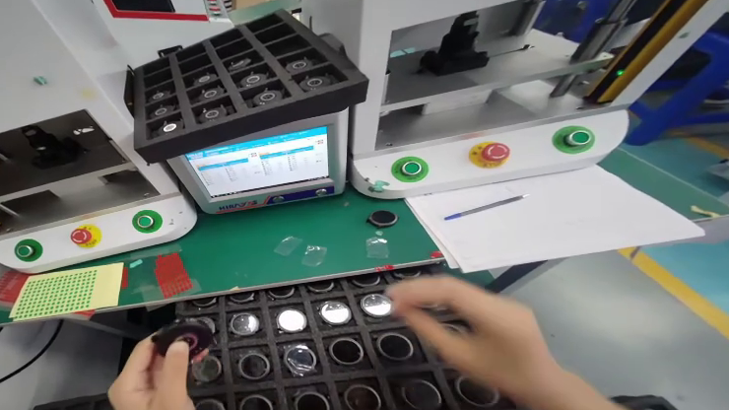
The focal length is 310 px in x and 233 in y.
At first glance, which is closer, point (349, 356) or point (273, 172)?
point (349, 356)

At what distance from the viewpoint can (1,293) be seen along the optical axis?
396mm

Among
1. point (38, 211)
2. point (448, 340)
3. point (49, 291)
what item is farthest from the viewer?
point (38, 211)

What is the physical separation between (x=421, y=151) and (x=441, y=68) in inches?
7.11

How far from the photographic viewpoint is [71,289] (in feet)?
1.392

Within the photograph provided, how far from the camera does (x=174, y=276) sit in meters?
0.468

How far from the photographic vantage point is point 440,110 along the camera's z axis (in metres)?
0.662

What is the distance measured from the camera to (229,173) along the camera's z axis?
0.487 meters

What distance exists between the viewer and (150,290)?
17.51 inches

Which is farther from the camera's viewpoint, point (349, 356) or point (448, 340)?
point (349, 356)

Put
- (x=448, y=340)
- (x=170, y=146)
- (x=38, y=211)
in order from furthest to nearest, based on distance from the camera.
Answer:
1. (x=38, y=211)
2. (x=170, y=146)
3. (x=448, y=340)

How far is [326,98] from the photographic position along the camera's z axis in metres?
0.416

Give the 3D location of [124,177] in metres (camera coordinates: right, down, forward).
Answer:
(-0.475, -0.084, 0.532)

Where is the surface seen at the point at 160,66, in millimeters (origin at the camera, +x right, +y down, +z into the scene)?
(-357, -343, 511)

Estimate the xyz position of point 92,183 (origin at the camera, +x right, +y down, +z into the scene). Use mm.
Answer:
(-539, -69, 508)

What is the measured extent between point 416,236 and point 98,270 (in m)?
0.584

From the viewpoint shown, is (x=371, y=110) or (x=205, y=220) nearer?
(x=371, y=110)

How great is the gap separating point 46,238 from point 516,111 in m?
0.897

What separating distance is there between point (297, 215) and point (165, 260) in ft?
0.903

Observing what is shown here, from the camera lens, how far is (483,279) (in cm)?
109.4

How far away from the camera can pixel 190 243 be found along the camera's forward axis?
0.527 metres

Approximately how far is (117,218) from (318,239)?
0.381 metres

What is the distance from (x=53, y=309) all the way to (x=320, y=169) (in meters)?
0.584
